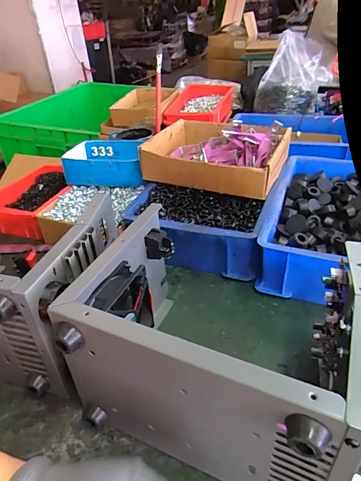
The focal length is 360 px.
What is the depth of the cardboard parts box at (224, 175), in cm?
61.5
